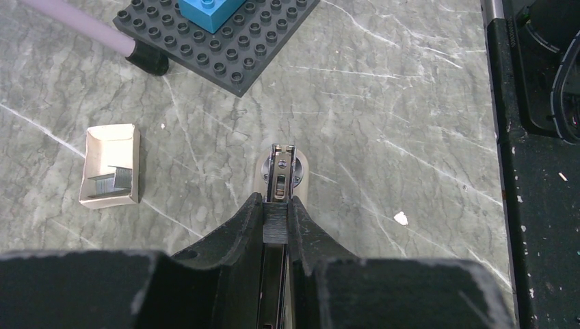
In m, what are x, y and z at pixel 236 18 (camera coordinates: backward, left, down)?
(-0.245, 0.044, -0.123)

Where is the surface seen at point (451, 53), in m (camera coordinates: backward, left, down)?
(-0.255, -0.141, -0.098)

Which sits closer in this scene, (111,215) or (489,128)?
(111,215)

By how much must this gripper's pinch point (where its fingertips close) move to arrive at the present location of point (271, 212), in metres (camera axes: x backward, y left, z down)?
(-0.011, 0.004, 0.007)

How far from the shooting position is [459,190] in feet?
0.685

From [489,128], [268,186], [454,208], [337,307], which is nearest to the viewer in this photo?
[337,307]

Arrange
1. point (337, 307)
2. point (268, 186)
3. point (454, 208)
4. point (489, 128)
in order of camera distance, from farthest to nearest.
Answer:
1. point (489, 128)
2. point (454, 208)
3. point (268, 186)
4. point (337, 307)

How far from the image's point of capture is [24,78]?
0.227m

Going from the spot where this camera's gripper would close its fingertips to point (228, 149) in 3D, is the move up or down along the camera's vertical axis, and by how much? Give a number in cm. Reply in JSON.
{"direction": "up", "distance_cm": 2.9}

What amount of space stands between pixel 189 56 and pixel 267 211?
14.8 centimetres

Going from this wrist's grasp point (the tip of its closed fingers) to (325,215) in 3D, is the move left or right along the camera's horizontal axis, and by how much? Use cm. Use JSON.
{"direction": "right", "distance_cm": 3.1}

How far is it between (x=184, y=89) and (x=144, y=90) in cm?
3.0

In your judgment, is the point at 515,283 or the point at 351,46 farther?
the point at 351,46

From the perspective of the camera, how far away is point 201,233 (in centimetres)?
19.1

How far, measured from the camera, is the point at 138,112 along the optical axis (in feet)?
0.723

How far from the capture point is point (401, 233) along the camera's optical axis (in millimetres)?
196

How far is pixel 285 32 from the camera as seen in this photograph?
0.244 meters

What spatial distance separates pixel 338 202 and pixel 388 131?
0.226 ft

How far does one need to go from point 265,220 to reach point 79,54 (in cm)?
21.8

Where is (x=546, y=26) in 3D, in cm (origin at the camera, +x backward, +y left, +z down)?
(-23.6, -20.8, -11.3)

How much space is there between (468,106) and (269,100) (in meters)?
0.160

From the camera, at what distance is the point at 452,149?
0.220m

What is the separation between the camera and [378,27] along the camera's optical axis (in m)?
0.262

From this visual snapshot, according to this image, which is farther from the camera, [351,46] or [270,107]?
[351,46]

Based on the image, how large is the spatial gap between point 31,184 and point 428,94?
29.8 cm

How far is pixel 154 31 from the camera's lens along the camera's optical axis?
0.238 meters

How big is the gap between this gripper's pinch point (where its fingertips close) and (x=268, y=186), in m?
0.032
